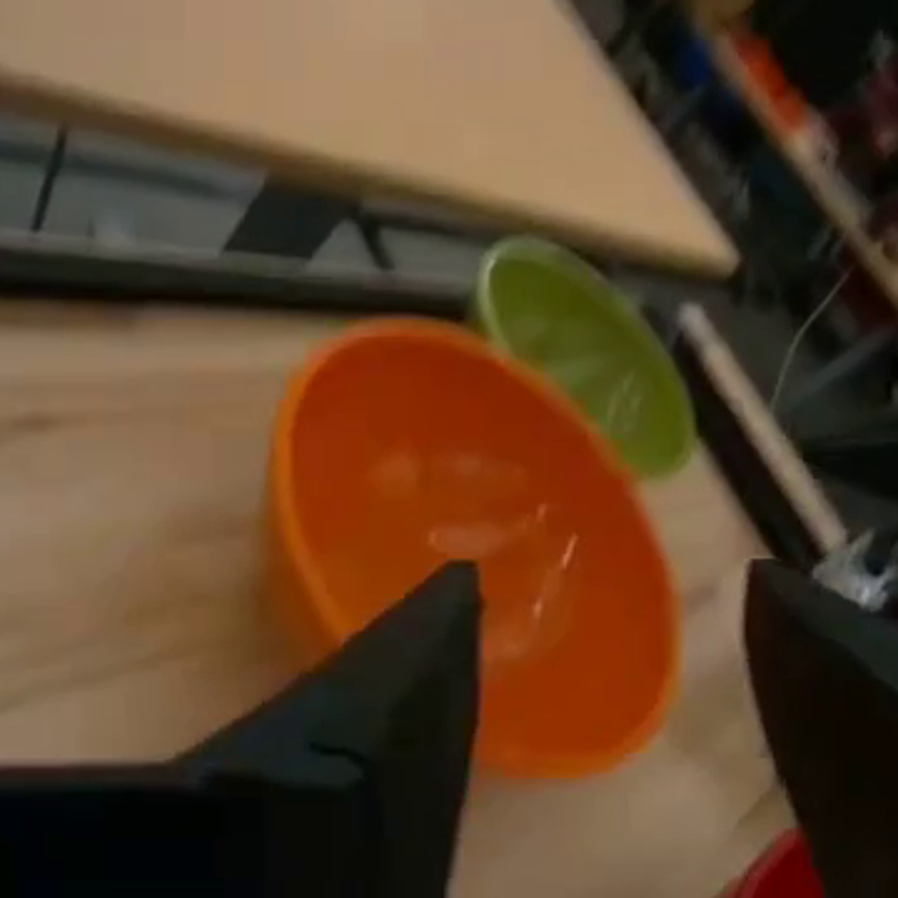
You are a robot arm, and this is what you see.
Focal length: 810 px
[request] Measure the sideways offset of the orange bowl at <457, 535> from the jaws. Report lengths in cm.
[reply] 6.1 centimetres left.
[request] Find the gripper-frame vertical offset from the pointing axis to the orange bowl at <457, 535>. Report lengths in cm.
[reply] 13.3 centimetres down.
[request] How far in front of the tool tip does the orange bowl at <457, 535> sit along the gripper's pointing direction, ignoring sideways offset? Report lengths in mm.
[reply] 300 millimetres.
